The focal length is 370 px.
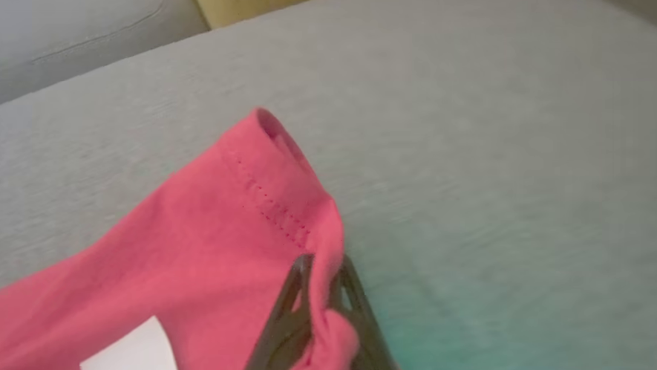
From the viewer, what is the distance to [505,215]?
13.6 cm

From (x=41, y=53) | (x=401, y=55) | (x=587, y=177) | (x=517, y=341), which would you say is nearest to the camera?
(x=517, y=341)

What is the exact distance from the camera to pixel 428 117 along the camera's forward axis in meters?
0.173

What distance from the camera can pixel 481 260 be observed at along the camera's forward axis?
12.5 centimetres

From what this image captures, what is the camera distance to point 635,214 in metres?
0.132

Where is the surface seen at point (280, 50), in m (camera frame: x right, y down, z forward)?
(-0.029, -0.080, 0.232)

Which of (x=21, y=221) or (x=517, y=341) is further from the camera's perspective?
(x=21, y=221)

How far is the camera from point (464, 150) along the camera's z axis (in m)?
0.158

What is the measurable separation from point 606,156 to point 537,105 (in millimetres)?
37

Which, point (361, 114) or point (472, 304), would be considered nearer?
point (472, 304)

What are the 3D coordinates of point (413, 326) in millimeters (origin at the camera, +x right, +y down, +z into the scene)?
(27, 45, 112)

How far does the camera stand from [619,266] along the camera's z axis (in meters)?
0.120

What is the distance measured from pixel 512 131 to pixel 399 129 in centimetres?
4.7

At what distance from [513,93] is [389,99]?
0.185ft

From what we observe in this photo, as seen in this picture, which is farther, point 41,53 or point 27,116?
point 41,53

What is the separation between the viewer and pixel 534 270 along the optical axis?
122mm

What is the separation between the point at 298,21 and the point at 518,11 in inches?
5.19

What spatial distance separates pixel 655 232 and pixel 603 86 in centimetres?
7.9

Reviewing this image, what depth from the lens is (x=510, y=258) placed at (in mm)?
125

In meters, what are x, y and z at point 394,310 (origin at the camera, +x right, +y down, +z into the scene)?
(0.022, 0.041, 0.116)

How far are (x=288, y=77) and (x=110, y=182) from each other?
0.349ft

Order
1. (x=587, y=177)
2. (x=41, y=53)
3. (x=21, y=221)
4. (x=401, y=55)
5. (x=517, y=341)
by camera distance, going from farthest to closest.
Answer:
(x=41, y=53), (x=401, y=55), (x=21, y=221), (x=587, y=177), (x=517, y=341)

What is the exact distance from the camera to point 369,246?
13.2 cm
